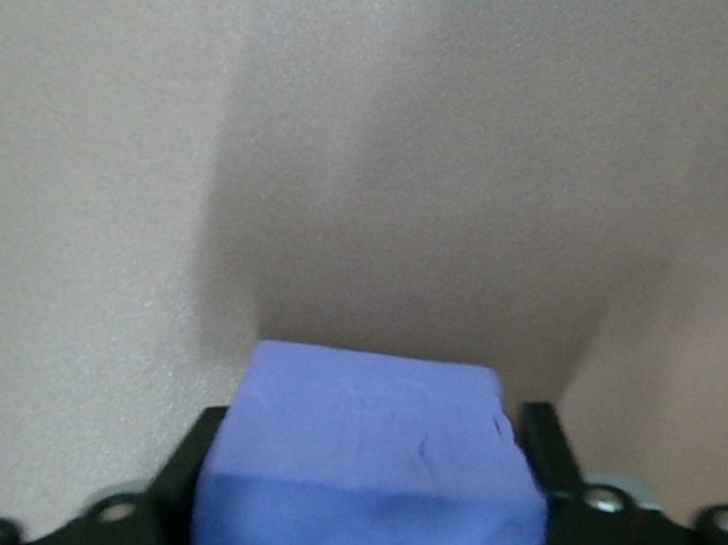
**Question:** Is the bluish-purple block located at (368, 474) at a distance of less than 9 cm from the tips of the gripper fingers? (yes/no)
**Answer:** Yes.

